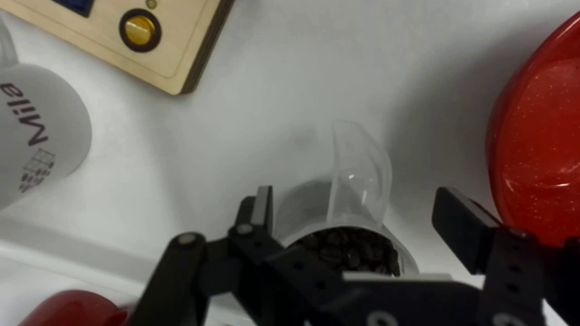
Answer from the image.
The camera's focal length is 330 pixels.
> Does the spot at pixel (519,256) or the spot at pixel (364,178) sit farther from the camera?
A. the spot at pixel (364,178)
B. the spot at pixel (519,256)
A.
> Does the spot at pixel (292,22) or the spot at pixel (115,22) sit farther from the camera?
A. the spot at pixel (115,22)
B. the spot at pixel (292,22)
B.
> Distance, the spot at pixel (124,184) to the spot at pixel (441,181)?
A. 9 inches
B. 13 inches
C. 6 inches
A.
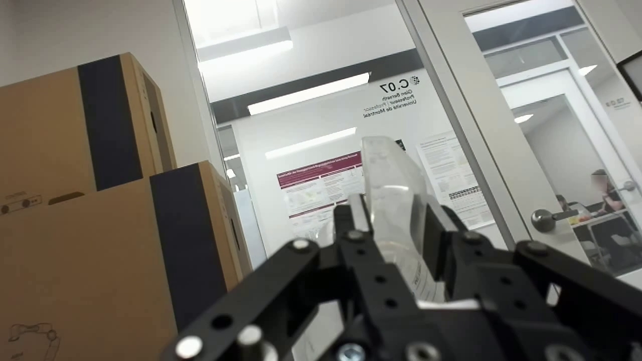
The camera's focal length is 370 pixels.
> Does the spot at pixel (194,18) or the spot at pixel (94,131) sit farther from the camera?
A. the spot at pixel (194,18)
B. the spot at pixel (94,131)
A.
> Does the spot at pixel (215,322) or the spot at pixel (268,177) sit farther from the camera?
A. the spot at pixel (268,177)
B. the spot at pixel (215,322)
A.
> Distance, the spot at pixel (539,16) to the spot at pixel (293,50)?
A. 36 inches
B. 71 inches
C. 18 inches
D. 144 inches
B.
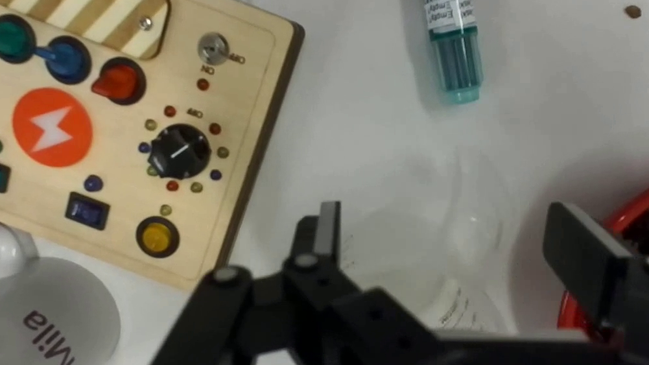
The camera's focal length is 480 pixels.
> Distance, the spot at pixel (288,209) to the stray bean at pixel (633,11)?
A. 4 inches
B. 8 inches
C. 30 inches
D. 15 inches
B.
